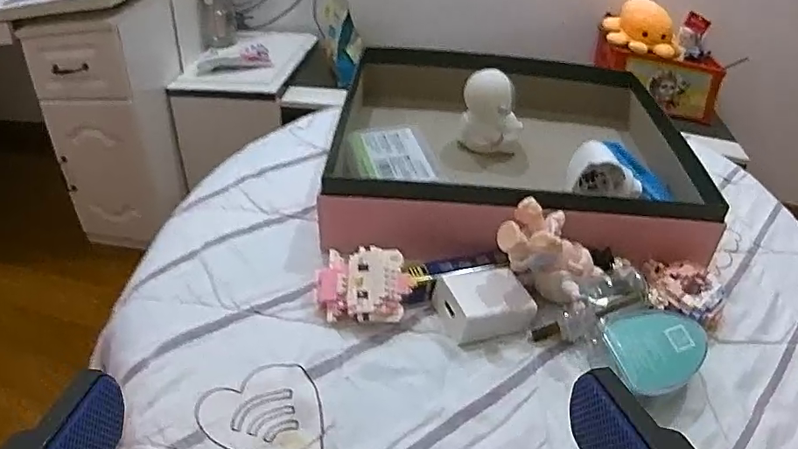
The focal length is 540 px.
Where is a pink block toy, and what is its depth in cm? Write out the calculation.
Position in the image: (362, 284)
Opposite edges: (315, 283), (413, 285)
Size in pixels = √((413 - 315)² + (285 - 283)²) = 98 px
Real size ≈ 5.7 cm
Depth = focal length × real size / size in pixels = 540 × 5.7 / 98 = 31.4 cm
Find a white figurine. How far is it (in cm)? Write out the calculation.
Position in the image: (490, 111)
Opposite edges: (488, 156), (496, 69)
Size in pixels = √((496 - 488)² + (156 - 69)²) = 87 px
Real size ≈ 7.3 cm
Depth = focal length × real size / size in pixels = 540 × 7.3 / 87 = 45.3 cm
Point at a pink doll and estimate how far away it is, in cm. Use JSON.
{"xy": [544, 246], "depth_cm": 28.7}
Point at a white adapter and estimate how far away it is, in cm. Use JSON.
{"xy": [483, 301], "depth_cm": 29.4}
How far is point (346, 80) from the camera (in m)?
1.290
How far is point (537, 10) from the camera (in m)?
1.332
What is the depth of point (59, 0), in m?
1.008
